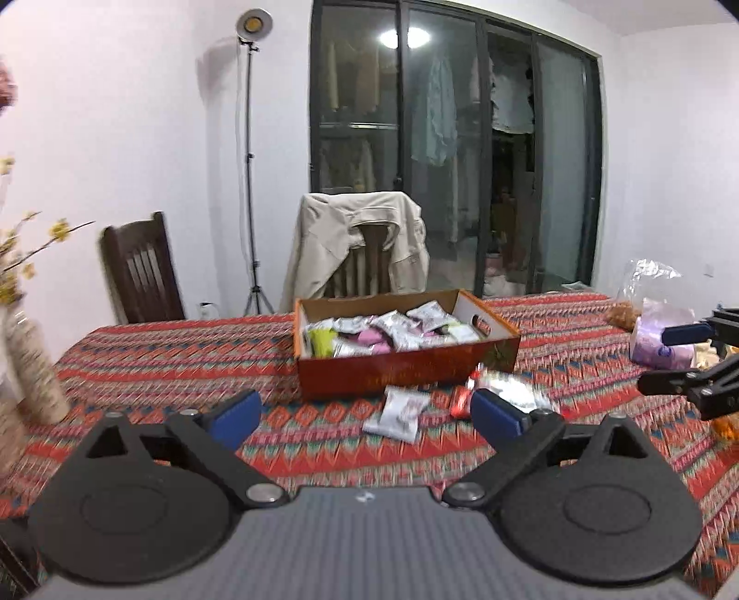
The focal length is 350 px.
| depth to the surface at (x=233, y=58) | 146.1 cm. |
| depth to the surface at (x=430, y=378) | 46.8 cm. |
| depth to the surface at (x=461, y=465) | 33.5 cm. |
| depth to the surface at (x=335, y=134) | 190.7 cm. |
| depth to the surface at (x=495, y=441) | 11.1 cm. |
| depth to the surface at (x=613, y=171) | 211.2 cm. |
